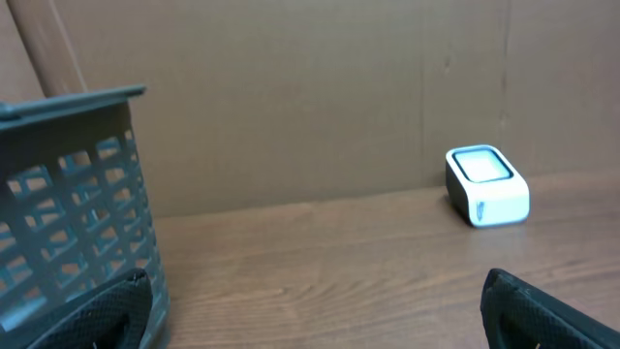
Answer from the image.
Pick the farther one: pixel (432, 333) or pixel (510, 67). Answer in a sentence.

Comparing how far pixel (432, 333) and pixel (510, 67) are from the camera, the farther is pixel (510, 67).

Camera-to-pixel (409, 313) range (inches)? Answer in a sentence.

The camera's distance to pixel (409, 313) comes out to 13.7 in.

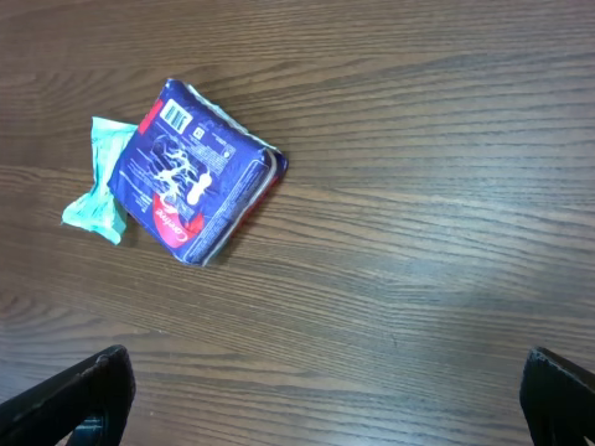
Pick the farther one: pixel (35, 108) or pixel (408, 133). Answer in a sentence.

Comparing how far pixel (35, 108) and pixel (408, 133) are from the camera, the farther is pixel (35, 108).

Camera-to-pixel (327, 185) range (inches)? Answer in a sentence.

The camera's distance to pixel (327, 185) comes out to 14.3 in.

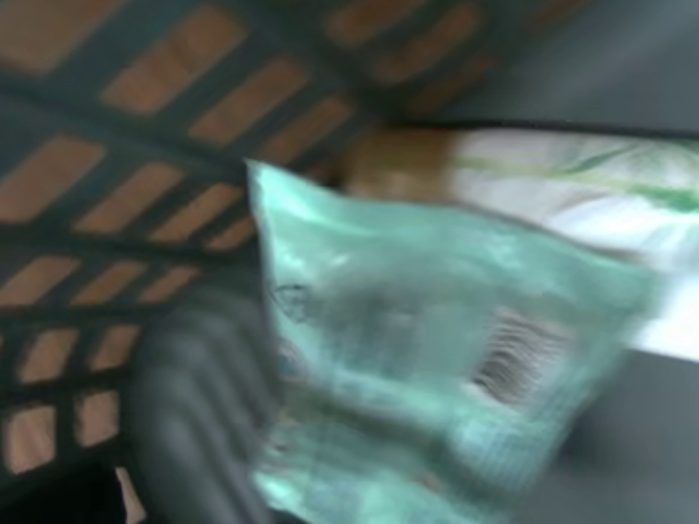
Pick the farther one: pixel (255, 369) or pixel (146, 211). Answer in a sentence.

Comparing how far pixel (255, 369) and pixel (146, 211) are from the camera, the farther is pixel (255, 369).

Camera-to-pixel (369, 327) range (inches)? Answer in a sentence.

The camera's distance to pixel (369, 327) comes out to 5.7 in.

